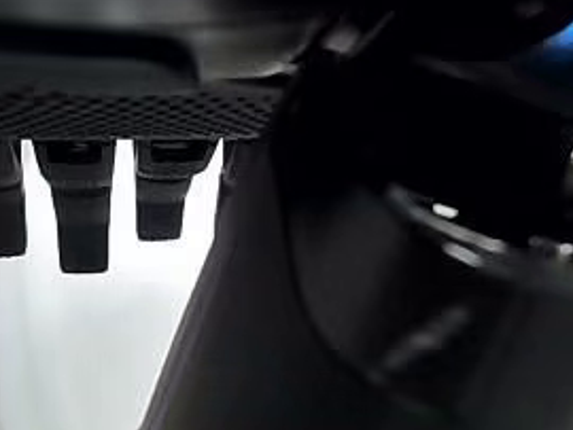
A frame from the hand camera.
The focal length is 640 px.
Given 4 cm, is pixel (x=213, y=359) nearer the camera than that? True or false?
False.
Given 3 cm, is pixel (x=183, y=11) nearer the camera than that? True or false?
False.
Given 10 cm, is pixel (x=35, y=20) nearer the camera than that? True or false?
True.
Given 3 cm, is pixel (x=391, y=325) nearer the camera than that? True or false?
False.
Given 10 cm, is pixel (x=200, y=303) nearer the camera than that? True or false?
True.
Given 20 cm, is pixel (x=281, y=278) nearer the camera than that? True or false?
True.
